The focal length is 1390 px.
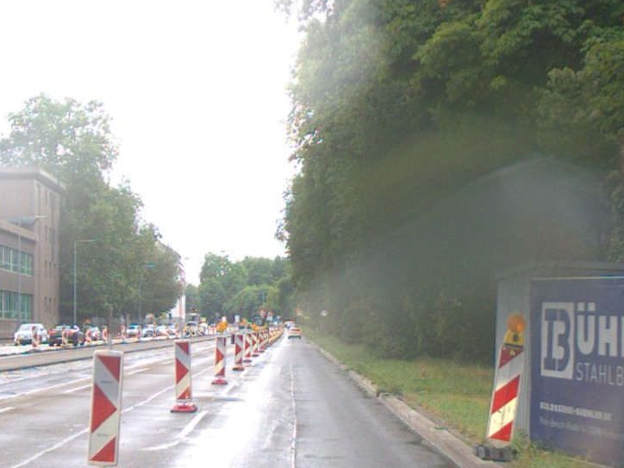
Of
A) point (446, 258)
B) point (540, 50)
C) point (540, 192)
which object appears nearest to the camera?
point (540, 192)

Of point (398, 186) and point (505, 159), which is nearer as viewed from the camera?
point (505, 159)

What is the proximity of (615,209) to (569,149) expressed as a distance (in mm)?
2032

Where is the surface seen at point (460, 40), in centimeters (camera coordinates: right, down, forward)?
(293, -361, 2764)

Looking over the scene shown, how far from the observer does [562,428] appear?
14550 mm

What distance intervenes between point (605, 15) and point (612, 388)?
52.6 feet

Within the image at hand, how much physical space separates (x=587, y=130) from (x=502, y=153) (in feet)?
17.1

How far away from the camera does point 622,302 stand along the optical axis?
13.5m

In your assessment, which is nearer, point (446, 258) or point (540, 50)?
point (540, 50)

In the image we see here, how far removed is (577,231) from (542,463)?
35.0ft

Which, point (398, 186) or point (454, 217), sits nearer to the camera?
point (454, 217)

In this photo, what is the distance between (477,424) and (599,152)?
9.76 metres

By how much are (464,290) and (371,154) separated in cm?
1395

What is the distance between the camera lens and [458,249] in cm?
4459

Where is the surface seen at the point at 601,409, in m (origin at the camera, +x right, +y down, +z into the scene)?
(2.89, 1.67, 13.78)

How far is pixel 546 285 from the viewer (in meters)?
15.2

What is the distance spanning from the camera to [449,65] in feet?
91.5

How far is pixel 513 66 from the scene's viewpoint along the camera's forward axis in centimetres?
3157

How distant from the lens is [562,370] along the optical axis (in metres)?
14.8

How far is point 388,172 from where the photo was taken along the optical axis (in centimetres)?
5449

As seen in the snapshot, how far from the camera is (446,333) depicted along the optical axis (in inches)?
1724

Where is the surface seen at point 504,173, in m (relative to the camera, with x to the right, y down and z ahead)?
(3.94, -1.16, 28.58)

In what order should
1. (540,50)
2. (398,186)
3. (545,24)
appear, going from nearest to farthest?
(545,24), (540,50), (398,186)
